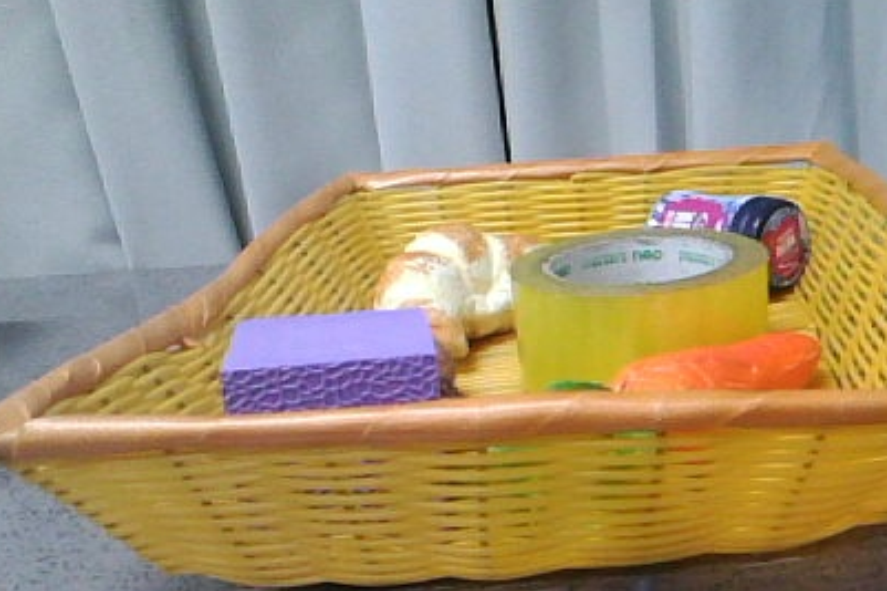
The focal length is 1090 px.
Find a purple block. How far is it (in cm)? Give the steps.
Position in the image: (332, 361)
Edge pixels: (221, 368), (441, 353)
Apparent size = √((441 - 221)² + (368 - 353)²) = 221 px
True size ≈ 6.1 cm
Depth = focal length · true size / apparent size = 1090 · 6.1 / 221 = 30.1 cm
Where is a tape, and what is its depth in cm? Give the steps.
Position in the image: (642, 306)
Edge pixels: (513, 317), (769, 296)
Apparent size = √((769 - 513)² + (317 - 296)²) = 257 px
True size ≈ 10.6 cm
Depth = focal length · true size / apparent size = 1090 · 10.6 / 257 = 45.0 cm
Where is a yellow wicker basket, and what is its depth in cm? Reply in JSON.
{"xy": [523, 483], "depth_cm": 28.0}
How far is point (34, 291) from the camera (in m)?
0.753
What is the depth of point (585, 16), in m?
0.725
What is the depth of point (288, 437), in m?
0.267
